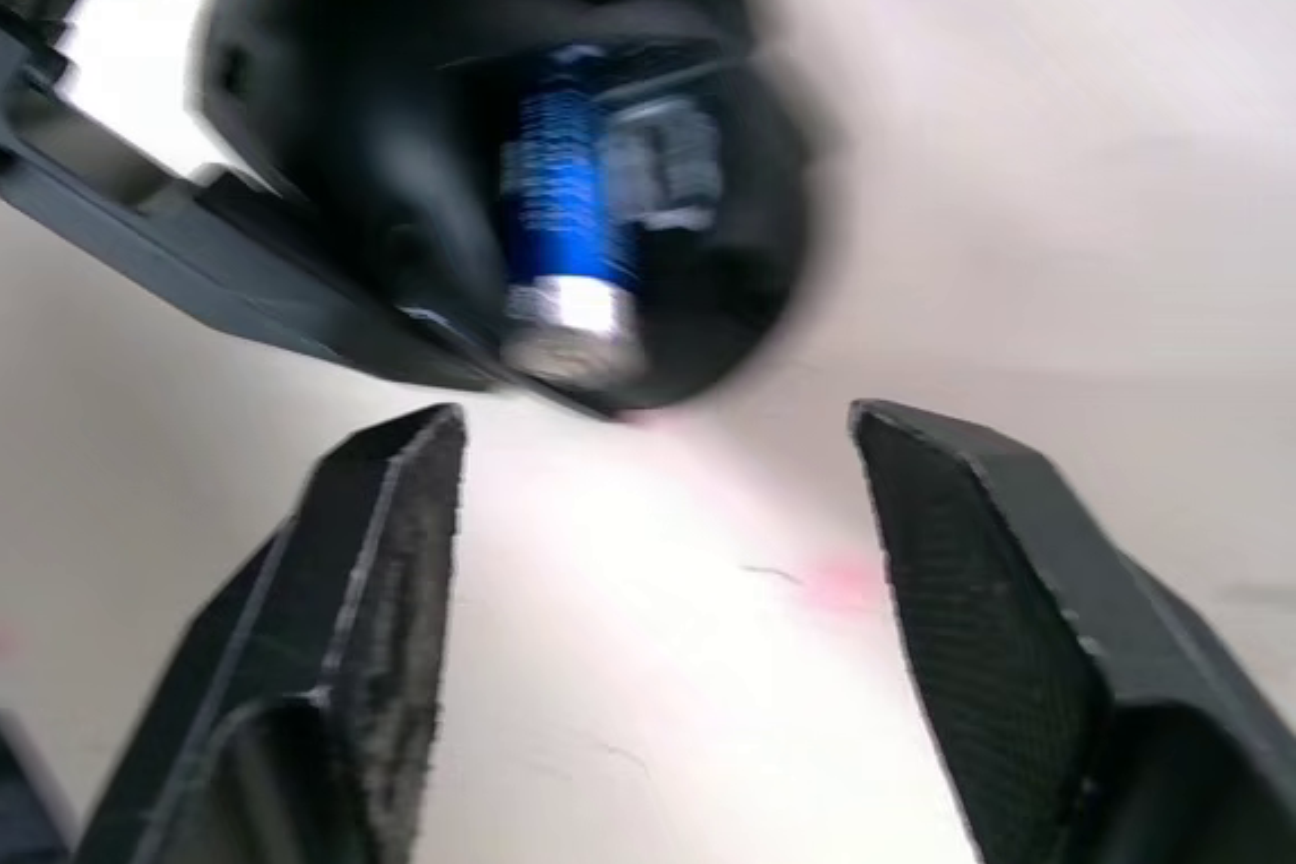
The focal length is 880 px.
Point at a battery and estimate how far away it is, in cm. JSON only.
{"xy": [568, 247], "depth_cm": 11.1}
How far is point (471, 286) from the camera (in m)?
0.12
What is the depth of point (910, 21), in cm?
12.2
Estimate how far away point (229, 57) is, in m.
0.13
